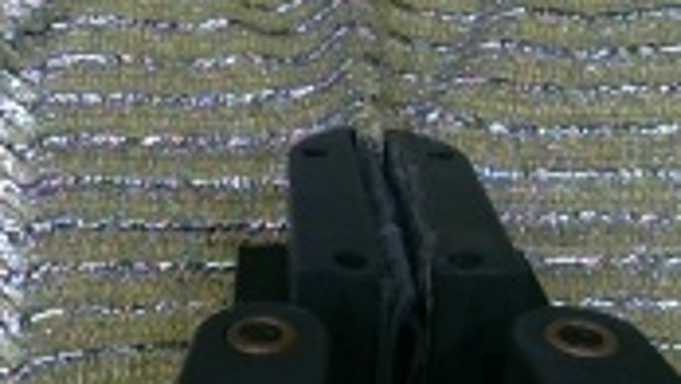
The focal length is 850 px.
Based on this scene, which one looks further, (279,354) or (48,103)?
(48,103)

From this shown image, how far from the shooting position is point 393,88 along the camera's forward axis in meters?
0.145

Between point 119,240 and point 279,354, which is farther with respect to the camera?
point 119,240

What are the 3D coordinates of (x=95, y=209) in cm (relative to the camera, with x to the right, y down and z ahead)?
(-3.8, 0.3, 13.0)

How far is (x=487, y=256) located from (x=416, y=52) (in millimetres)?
75

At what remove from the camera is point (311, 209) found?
9.3cm

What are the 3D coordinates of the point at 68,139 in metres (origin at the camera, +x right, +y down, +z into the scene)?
(-0.044, -0.009, 0.136)

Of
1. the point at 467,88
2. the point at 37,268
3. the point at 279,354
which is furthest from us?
the point at 467,88

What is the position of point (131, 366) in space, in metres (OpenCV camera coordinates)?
(-0.029, 0.024, 0.116)

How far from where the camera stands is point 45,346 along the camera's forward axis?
117 mm

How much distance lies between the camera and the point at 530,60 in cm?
14.7

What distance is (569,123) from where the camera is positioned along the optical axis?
13.9 centimetres

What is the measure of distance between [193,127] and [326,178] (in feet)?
0.150

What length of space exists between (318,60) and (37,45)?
49 millimetres

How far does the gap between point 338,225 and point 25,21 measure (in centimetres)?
8.5

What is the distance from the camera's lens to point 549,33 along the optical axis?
0.150 meters

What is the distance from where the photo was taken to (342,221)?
91mm

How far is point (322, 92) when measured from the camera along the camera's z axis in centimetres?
14.5

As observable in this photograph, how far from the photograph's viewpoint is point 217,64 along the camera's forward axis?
0.487 ft

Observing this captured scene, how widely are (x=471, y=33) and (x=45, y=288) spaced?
8.6 centimetres

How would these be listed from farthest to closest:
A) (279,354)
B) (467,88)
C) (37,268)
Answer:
1. (467,88)
2. (37,268)
3. (279,354)

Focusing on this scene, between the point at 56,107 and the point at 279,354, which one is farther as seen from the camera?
the point at 56,107
